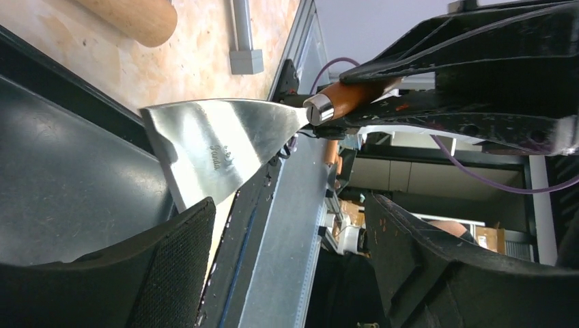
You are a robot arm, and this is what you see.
depth of the surface at (298, 271)
Answer in a sentence.

Measured from the camera, the surface at (298, 271) is 736 millimetres away.

What's the camera depth reading for the surface at (444, 248)? Answer in a sentence.

From the lens, the surface at (444, 248) is about 87 millimetres away.

Give the depth of the surface at (79, 132) relative to the camera. Answer in a sentence.

Measured from the camera, the surface at (79, 132) is 207 millimetres away.

Now determine: the surface at (416, 104) or the surface at (415, 193), which is farther from the camera? Answer in a sentence.

Between the surface at (415, 193) and the surface at (416, 104), the one that lies farther from the camera is the surface at (415, 193).

how far away is the surface at (81, 169) from the camera in this shot
Answer in a sentence.

From the viewpoint of this photo, the surface at (81, 169) is 210 millimetres away.

The surface at (298, 271) is how far from the surface at (415, 193)? Answer in a sentence.

A string stretched from the surface at (415, 193) to the surface at (298, 271) would measure 4237 millimetres.

What depth does the camera see the surface at (117, 134) at? Answer in a sentence.

The surface at (117, 134) lies at roughly 232 millimetres from the camera.

Q: distance between the surface at (444, 248) and the surface at (79, 132)? Answer in a sentence.

A straight line from the surface at (444, 248) to the surface at (79, 132) would be 235 millimetres long.

